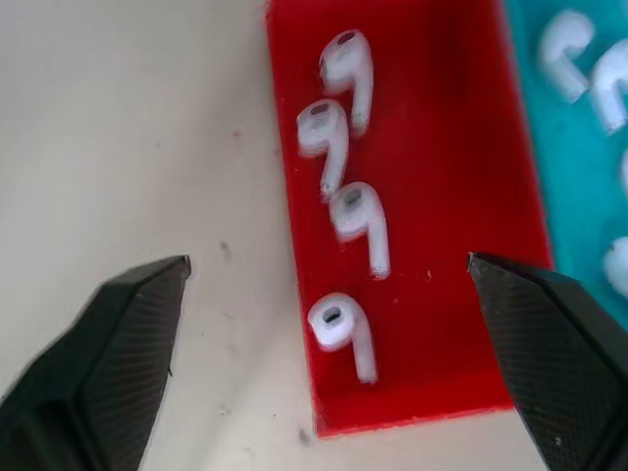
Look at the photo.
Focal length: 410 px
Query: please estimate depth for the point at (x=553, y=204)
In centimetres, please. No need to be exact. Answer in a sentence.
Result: The camera depth at the point at (x=553, y=204) is 15 cm.
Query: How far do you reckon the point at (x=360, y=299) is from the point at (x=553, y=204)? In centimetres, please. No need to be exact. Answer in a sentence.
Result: In the real scene, the point at (x=360, y=299) and the point at (x=553, y=204) are separated by 8 cm, point to point.
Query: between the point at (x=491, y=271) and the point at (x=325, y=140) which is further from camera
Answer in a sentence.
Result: Of the point at (x=491, y=271) and the point at (x=325, y=140), the camera is farther from the point at (x=325, y=140).
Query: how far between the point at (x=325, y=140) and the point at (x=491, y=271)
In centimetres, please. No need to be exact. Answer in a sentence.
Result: The point at (x=325, y=140) and the point at (x=491, y=271) sit about 8 cm from each other.
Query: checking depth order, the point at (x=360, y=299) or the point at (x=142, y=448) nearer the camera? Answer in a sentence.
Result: Of the point at (x=360, y=299) and the point at (x=142, y=448), nearest the camera position is the point at (x=142, y=448).
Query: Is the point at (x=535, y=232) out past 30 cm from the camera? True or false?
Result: False.
